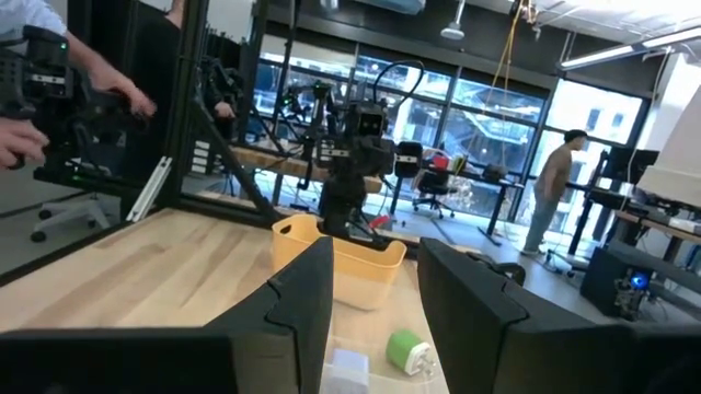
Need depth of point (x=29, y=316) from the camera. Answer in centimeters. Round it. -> about 35 cm
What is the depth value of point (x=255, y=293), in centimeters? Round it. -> about 7 cm
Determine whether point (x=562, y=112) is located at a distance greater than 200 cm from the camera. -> yes
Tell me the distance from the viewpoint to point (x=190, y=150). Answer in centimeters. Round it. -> about 76 cm
